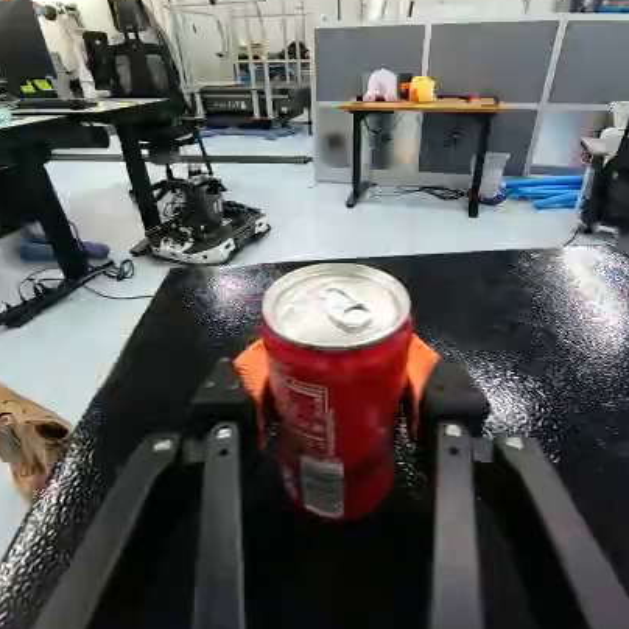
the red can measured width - 2 inches.
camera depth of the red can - 5 inches.
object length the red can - 4 inches.
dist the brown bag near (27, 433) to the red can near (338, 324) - 39 inches.
